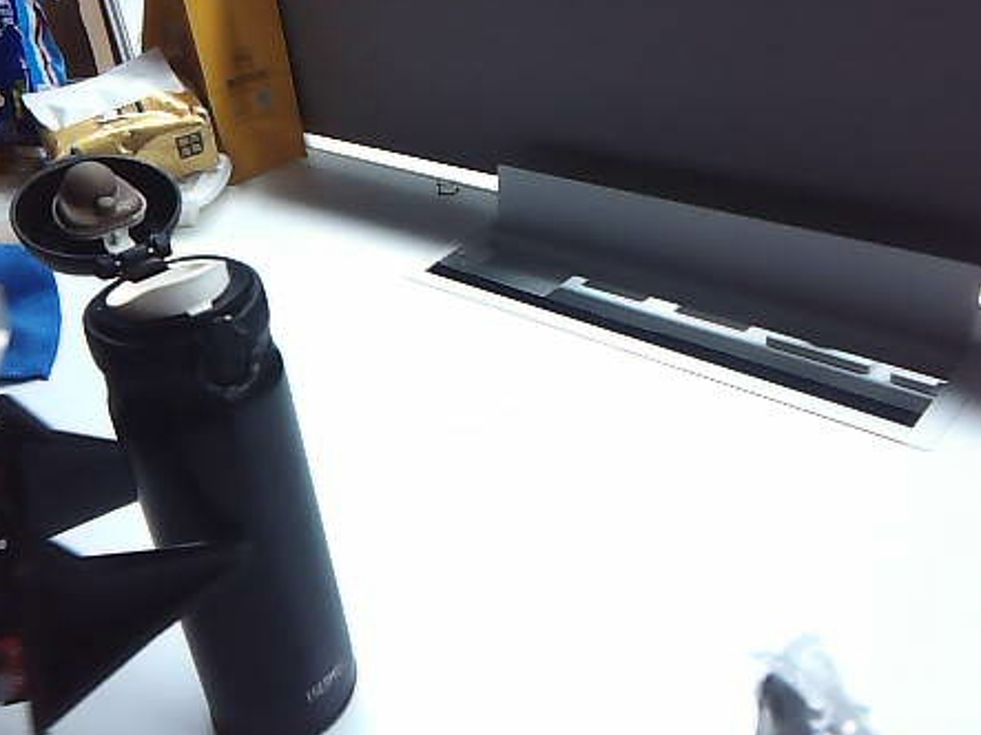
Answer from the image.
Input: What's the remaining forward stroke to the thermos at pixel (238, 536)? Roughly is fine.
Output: 8 in
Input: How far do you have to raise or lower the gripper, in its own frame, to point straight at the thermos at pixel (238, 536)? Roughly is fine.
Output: Down: 7 in
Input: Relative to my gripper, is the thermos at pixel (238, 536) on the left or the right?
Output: Left
